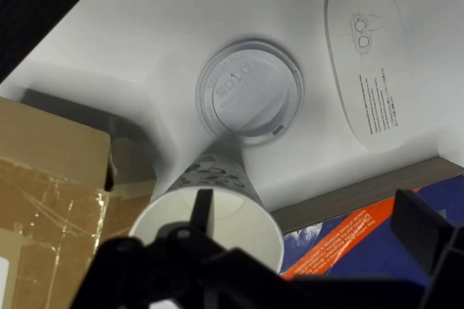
The width across the plastic lid works out to 8.6 centimetres.
